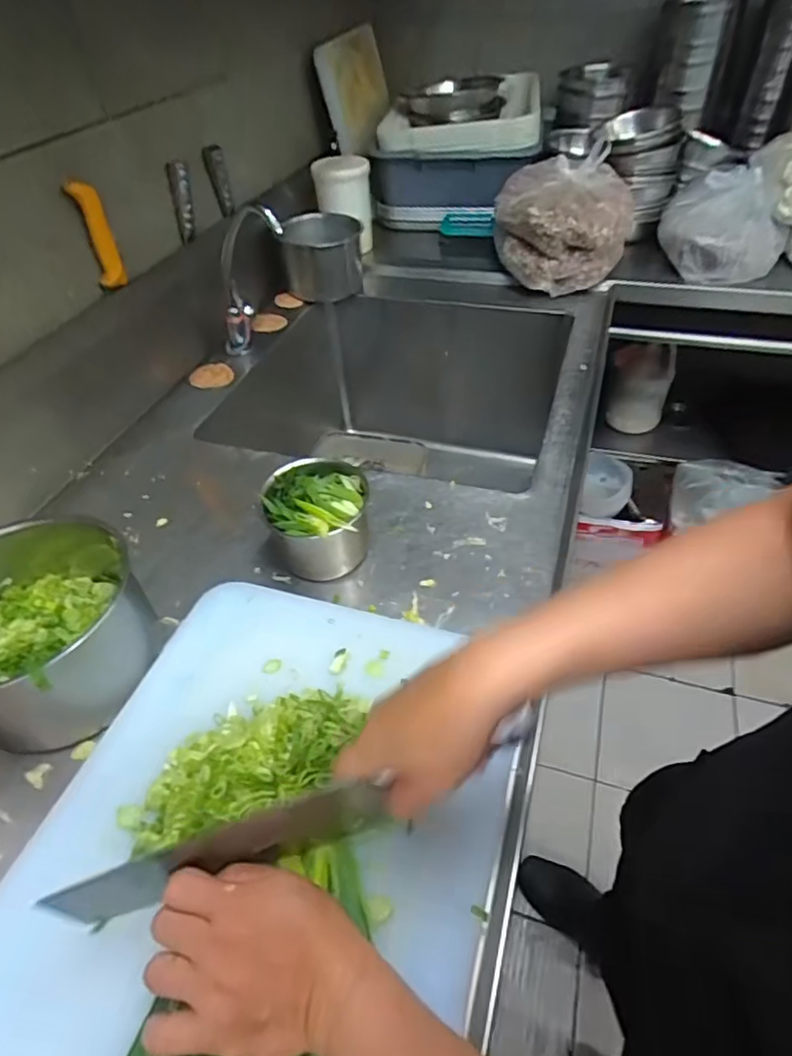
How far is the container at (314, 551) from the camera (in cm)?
65.3
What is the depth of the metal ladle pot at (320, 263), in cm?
114.1
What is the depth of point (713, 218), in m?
0.98
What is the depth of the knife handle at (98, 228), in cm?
79.7
